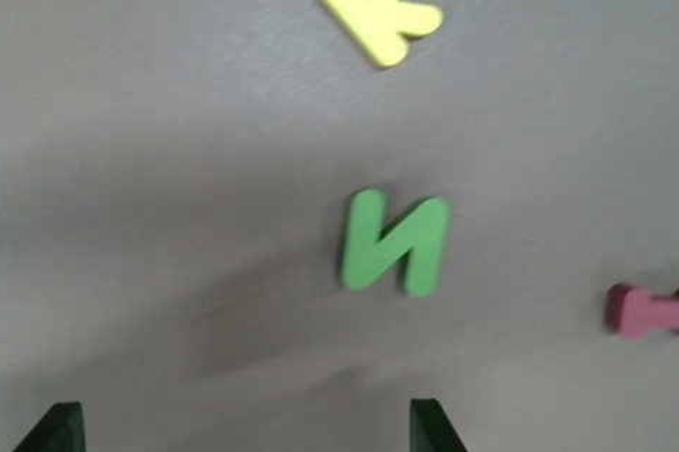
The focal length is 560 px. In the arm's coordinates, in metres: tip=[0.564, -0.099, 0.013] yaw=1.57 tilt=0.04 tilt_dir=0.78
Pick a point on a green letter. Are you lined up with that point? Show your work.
Green letter: at (413, 238)
Going straight down, the gripper lands at: (249, 378)
Offset right in the image ~ 0.052 m
Offset up in the image ~ 0.048 m
Image right, in the arm's axes = (cos(yaw), sin(yaw)) = (cos(1.57), sin(1.57)) = (0.001, 1.000)
Image up, in the arm's axes = (-sin(yaw), cos(yaw)) = (-1.000, 0.001)
Move = offset right * image right + offset up * image up = 0.052 * (0.001, 1.000) + 0.048 * (-1.000, 0.001) = (-0.048, 0.052) m
Target = tip + move = (0.564, -0.099) + (-0.048, 0.052) = (0.516, -0.047) m
Distance to move = sqrt((-0.048)**2 + 0.052**2) = 0.071 m
Lined up (within 0.02 m)? 0.071 >= 0.02, so no
